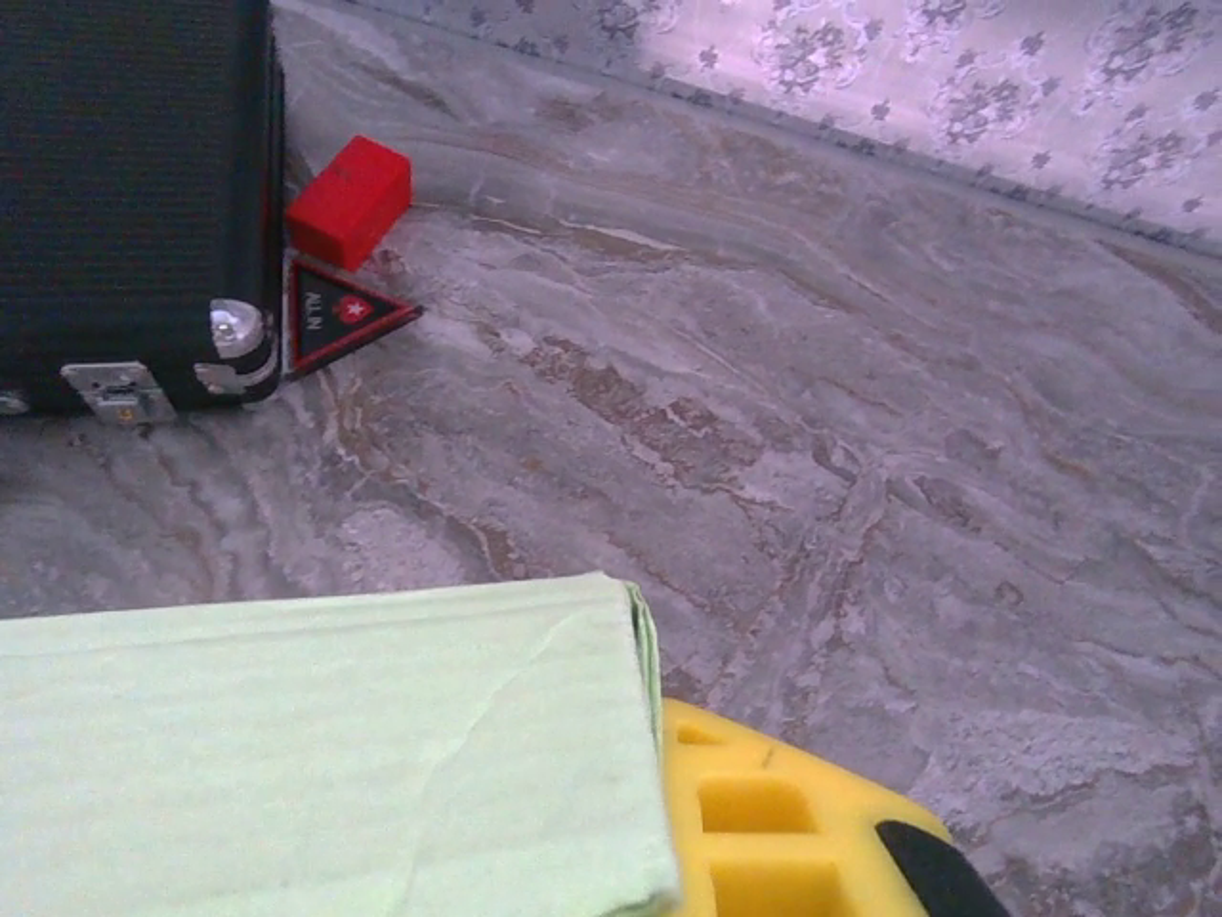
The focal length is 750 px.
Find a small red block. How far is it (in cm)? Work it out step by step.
Location: (358, 195)
Edge pixels: (309, 255), (393, 151)
Apparent span = sqrt((393 - 309)**2 + (255 - 151)**2) = 134 px
Actual span ~ 6.5 cm
Distance from the camera = focal length * actual span / apparent span = 750 * 6.5 / 134 = 36.4 cm
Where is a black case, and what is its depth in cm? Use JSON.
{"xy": [142, 106], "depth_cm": 29.1}
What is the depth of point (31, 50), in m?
0.291
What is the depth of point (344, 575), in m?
0.297
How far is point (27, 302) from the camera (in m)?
0.249
